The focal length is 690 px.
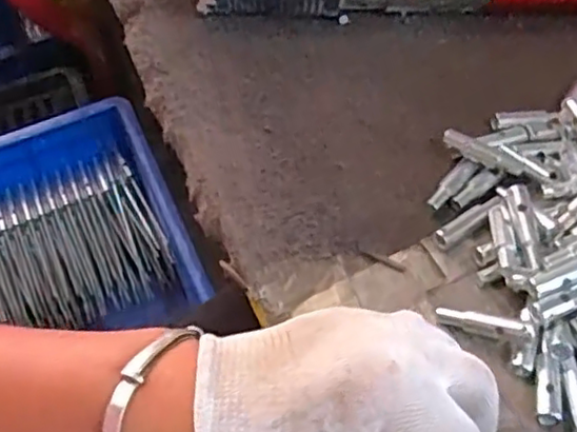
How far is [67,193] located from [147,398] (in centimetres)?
47.5

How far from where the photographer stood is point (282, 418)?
25.8 centimetres

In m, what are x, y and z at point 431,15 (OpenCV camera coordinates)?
(0.108, -0.151, 0.512)

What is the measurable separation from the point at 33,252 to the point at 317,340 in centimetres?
51.0

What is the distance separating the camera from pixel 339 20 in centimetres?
52.3

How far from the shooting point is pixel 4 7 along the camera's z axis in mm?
857

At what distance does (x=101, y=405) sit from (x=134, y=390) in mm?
14

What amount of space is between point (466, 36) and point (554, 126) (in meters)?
0.11

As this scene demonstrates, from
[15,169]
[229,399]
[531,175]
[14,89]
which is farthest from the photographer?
[14,89]

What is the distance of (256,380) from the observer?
0.27m

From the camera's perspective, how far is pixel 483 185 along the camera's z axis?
41.7 centimetres

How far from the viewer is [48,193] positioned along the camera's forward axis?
0.70m

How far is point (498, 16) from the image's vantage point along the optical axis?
0.51m

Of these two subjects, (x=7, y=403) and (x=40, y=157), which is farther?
(x=40, y=157)

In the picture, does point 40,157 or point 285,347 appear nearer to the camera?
point 285,347

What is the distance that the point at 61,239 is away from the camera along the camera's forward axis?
2.330 ft

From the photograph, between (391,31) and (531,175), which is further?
(391,31)

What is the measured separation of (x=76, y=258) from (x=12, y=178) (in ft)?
0.34

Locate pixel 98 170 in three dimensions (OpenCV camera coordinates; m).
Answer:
(-0.192, -0.046, 0.701)

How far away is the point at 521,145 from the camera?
43.5 centimetres

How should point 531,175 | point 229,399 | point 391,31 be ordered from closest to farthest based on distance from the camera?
1. point 229,399
2. point 531,175
3. point 391,31

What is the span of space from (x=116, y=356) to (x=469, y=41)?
35.9cm

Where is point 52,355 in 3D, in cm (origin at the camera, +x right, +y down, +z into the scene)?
(-9.7, 5.7, 28.7)
